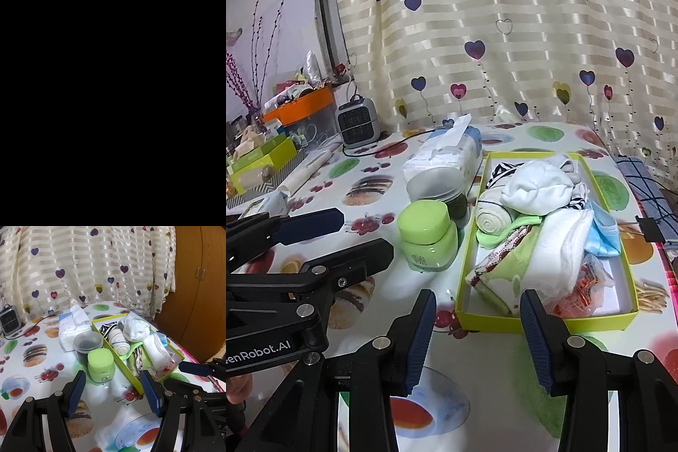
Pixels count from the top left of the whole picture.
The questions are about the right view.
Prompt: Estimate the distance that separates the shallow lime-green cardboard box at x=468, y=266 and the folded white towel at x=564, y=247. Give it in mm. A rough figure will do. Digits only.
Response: 88

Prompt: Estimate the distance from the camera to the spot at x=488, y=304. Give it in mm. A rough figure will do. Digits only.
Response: 196

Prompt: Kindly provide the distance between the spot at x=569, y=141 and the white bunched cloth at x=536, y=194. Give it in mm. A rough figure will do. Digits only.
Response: 343

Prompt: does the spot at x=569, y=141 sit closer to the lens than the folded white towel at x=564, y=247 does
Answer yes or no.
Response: No.

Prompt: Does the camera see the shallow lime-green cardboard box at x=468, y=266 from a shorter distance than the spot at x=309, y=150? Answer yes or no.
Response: Yes.

